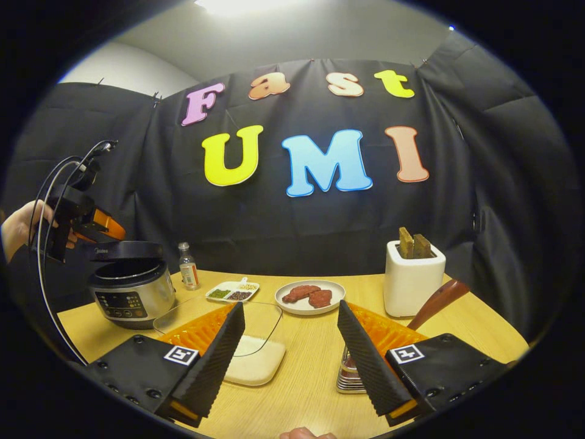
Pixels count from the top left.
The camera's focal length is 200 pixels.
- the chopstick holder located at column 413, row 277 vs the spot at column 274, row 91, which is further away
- The spot at column 274, row 91
